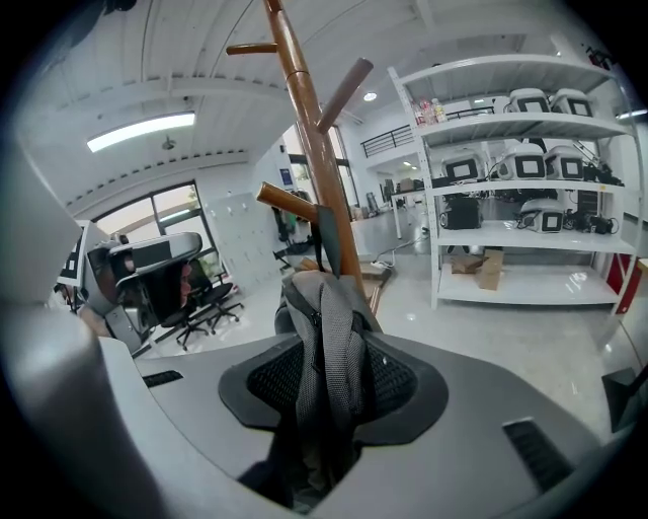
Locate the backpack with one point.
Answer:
[322,304]

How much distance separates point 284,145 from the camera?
347.9cm

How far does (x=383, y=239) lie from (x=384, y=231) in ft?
2.081

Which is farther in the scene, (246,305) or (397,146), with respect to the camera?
(397,146)

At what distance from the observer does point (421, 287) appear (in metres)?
1.535

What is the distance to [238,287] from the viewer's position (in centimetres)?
254.9

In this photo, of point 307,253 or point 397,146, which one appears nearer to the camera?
point 307,253

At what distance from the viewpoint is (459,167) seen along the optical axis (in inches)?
31.56

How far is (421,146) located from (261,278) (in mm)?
3052

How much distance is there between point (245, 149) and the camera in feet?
8.687

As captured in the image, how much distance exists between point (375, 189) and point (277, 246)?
618.1 centimetres

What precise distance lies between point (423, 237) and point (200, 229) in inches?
162.75

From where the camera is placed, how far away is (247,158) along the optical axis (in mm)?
2814

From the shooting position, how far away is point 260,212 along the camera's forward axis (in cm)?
319.2

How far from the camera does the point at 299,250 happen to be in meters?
3.480

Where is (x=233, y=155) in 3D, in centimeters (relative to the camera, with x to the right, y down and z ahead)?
(-202.6, -218.4, 258.1)

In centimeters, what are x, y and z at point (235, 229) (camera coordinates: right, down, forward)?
(-167.0, -51.5, 246.7)

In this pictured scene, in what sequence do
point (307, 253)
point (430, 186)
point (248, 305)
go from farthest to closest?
point (307, 253) → point (248, 305) → point (430, 186)
